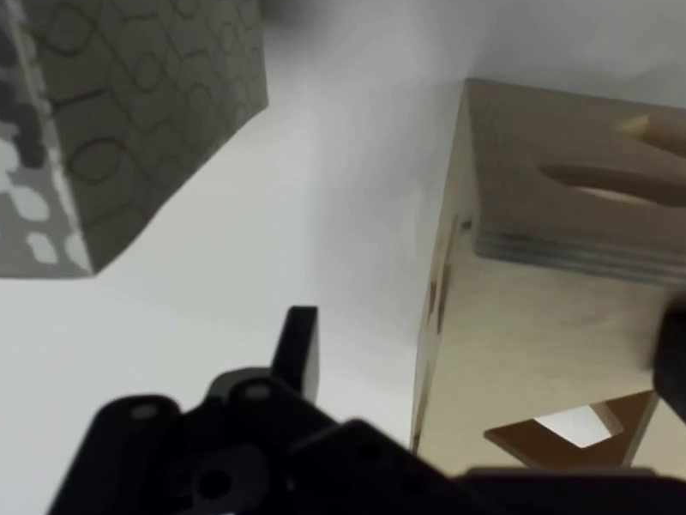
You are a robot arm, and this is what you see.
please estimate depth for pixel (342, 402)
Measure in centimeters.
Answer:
About 34.9 centimeters.
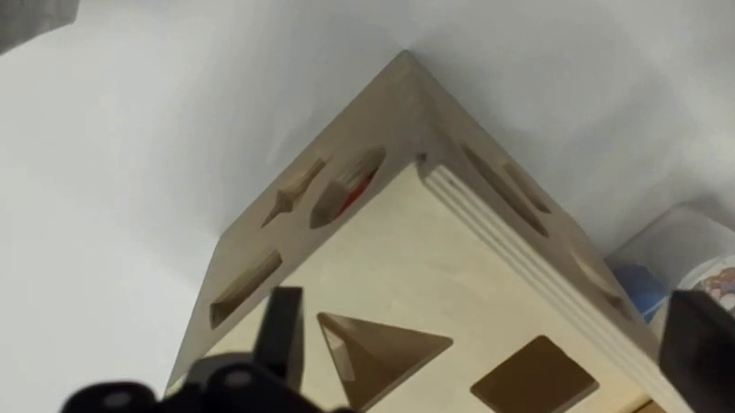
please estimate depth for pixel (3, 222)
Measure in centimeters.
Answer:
About 35.1 centimeters.
